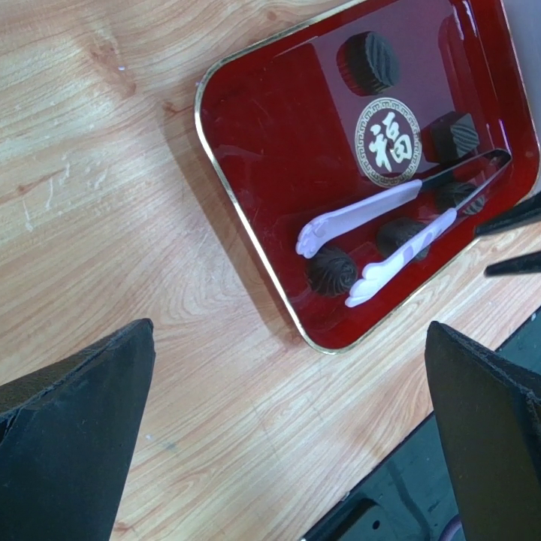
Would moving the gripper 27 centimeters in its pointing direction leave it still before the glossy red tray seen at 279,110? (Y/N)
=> N
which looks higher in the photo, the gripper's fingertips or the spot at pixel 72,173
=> the spot at pixel 72,173
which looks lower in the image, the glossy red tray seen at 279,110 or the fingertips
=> the fingertips
